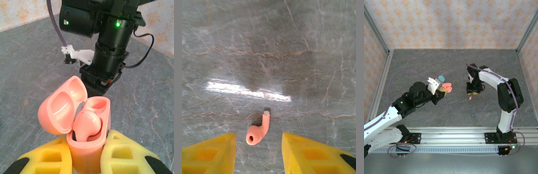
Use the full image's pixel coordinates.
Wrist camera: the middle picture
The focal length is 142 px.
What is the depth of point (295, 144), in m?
0.07
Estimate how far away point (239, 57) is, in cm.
10.4
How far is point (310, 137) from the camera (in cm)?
13.0
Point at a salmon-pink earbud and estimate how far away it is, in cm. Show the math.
Position in the image: (257, 132)
Edge pixels: (247, 142), (270, 118)
Size in pixels = √((270 − 247)² + (142 − 118)²) = 33 px
True size ≈ 2.8 cm
Distance from the camera = focal length × true size ÷ size in pixels = 142 × 2.8 ÷ 33 = 12.0 cm
